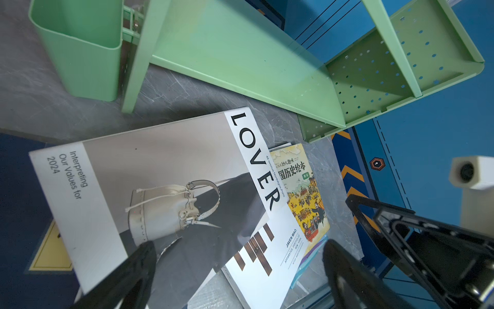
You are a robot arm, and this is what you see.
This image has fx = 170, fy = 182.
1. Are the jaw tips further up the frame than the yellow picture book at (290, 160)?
no
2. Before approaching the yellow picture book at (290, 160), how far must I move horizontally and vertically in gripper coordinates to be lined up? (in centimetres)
13.3 cm to the right, 14.1 cm down
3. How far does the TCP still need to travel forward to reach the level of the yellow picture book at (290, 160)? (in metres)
0.343 m
